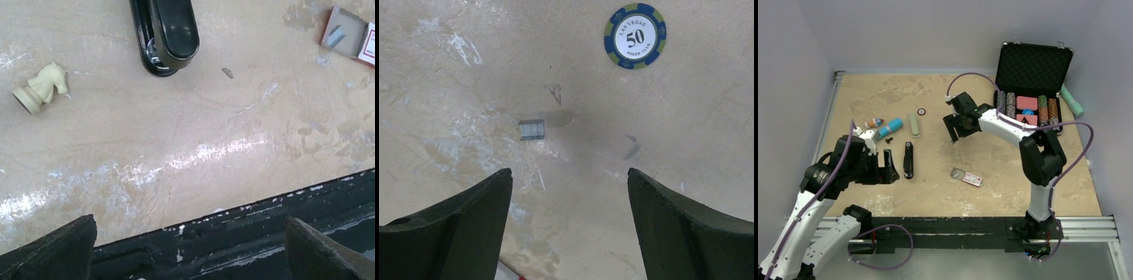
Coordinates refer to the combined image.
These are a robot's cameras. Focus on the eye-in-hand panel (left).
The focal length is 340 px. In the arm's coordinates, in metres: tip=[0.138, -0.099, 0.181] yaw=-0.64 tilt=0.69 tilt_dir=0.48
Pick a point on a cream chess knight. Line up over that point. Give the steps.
Cream chess knight: pixel (41, 87)
Going straight down, the gripper lands at: (131, 152)
Gap right in the picture ≈ -0.070 m
Gap up in the picture ≈ 0.057 m
Picture right, in the arm's axes = (cos(yaw), sin(yaw)) = (cos(-0.64), sin(-0.64)) = (0.802, -0.597)
Picture up, in the arm's axes = (-sin(yaw), cos(yaw)) = (0.597, 0.802)
Move = gap right · picture right + gap up · picture up = -0.070 · (0.802, -0.597) + 0.057 · (0.597, 0.802) = (-0.022, 0.088) m
Goal = tip + move = (0.138, -0.099) + (-0.022, 0.088) = (0.116, -0.011) m
Distance to move = √((-0.022)² + 0.088²) = 0.091 m
Lined up already (within 0.02 m)? 0.091 ≥ 0.02, so no
